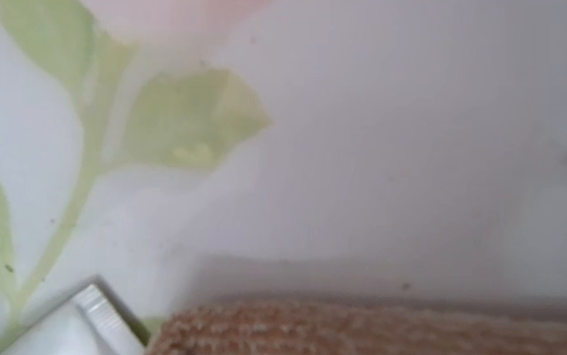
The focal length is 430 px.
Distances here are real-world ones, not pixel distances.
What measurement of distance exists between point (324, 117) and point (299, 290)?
0.034m

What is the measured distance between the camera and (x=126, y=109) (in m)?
0.074

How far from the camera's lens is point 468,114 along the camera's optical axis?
0.067m

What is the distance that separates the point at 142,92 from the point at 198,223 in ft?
0.084

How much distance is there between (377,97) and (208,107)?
0.027 metres

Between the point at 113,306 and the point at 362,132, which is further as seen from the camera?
the point at 113,306

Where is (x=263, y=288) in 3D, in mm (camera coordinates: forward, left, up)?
(87, 5, -21)

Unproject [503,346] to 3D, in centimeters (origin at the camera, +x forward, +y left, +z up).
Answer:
(7.5, -3.5, -2.6)

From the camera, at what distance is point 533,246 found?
7.4cm

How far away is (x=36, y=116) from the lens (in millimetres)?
77

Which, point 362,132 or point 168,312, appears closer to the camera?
point 362,132

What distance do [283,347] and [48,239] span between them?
5.7 cm

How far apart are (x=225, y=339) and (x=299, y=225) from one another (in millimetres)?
26

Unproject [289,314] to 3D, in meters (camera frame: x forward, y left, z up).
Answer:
(0.082, 0.000, -0.025)

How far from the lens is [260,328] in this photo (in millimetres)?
81

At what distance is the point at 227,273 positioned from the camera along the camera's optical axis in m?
0.086

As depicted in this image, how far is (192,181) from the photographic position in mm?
78

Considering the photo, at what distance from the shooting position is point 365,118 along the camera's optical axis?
0.069m

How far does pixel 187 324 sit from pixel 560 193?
0.223 feet

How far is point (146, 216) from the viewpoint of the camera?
3.28 inches
